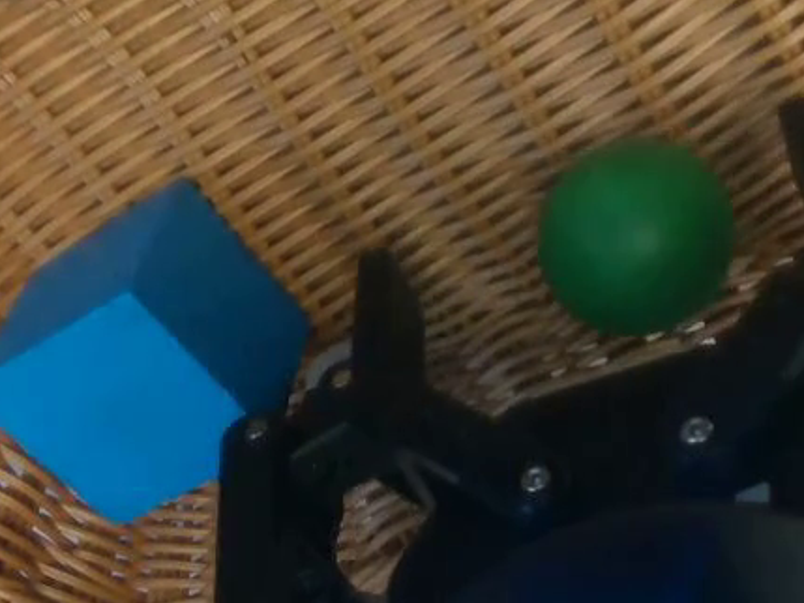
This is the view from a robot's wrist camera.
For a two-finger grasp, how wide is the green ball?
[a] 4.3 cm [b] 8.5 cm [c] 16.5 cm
a
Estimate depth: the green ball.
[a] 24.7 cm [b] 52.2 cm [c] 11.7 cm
a
